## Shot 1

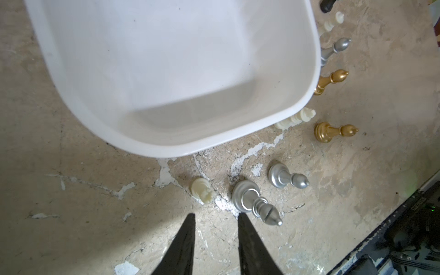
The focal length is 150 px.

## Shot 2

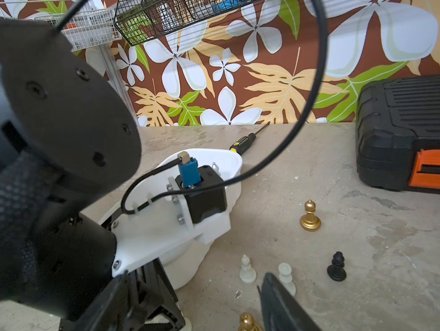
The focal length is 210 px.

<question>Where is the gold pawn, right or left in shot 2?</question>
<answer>right</answer>
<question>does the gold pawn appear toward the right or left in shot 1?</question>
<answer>right</answer>
